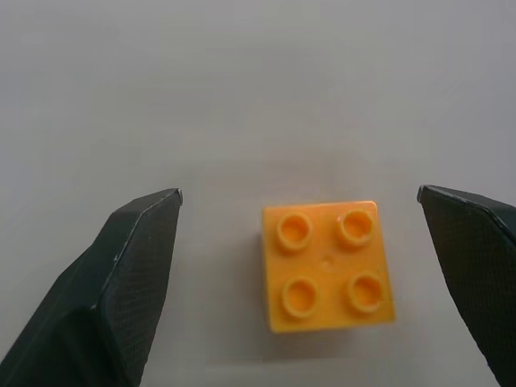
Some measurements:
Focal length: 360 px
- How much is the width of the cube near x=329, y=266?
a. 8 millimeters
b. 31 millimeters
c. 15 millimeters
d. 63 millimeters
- b
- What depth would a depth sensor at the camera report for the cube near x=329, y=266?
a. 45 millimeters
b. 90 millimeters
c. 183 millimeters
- b
